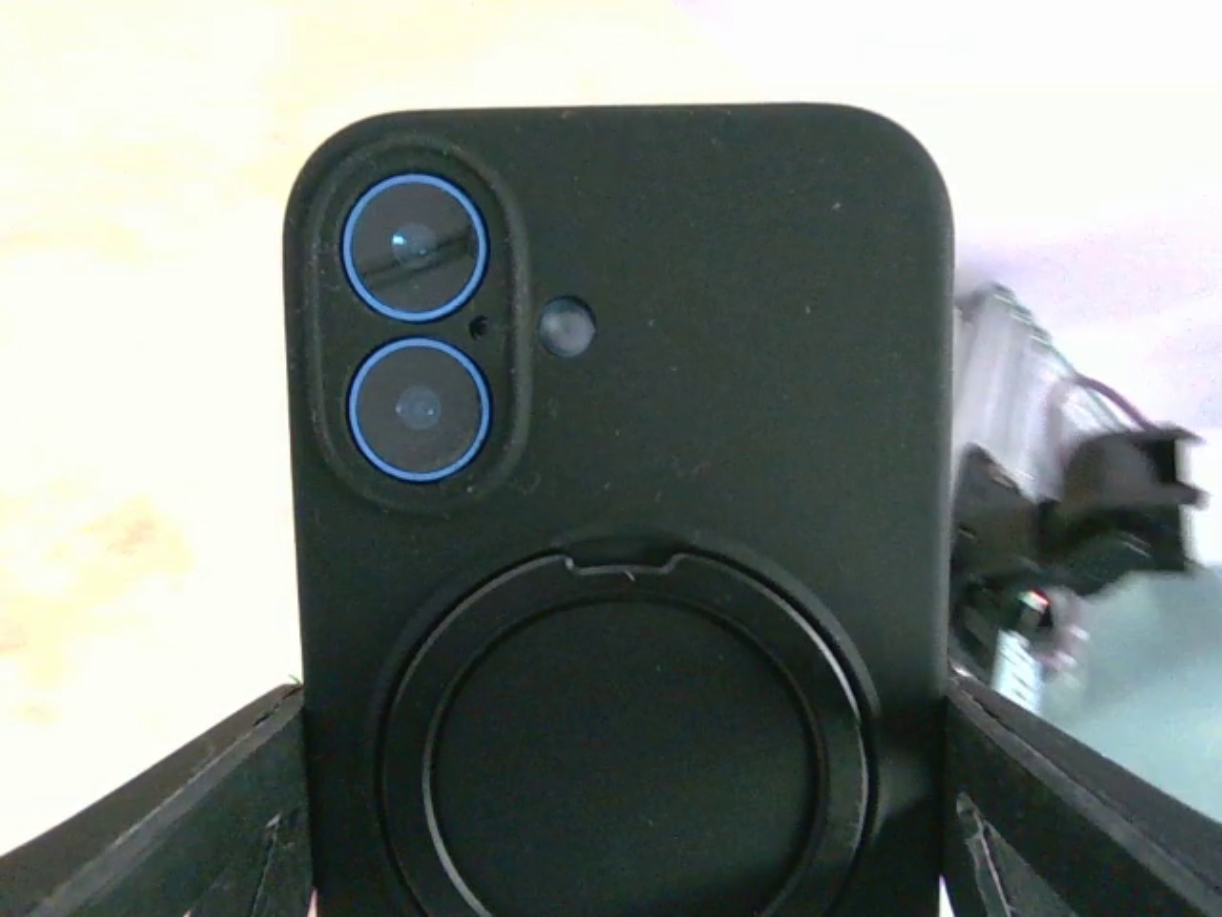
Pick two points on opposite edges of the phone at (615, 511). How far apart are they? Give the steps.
Actual size ≈ 7.2 cm
Edge pixels: (296, 511), (948, 511)
Size in pixels = 948 − 296 = 652 px
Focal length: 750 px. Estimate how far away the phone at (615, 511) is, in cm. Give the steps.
Depth = focal length × actual size / size in pixels = 750 × 7.2 / 652 = 8.3 cm
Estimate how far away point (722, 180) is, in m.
0.08
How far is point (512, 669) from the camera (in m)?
0.08
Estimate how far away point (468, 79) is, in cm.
44.5
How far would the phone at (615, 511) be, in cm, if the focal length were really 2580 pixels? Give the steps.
Depth = focal length × actual size / size in pixels = 2580 × 7.2 / 652 = 28.5 cm
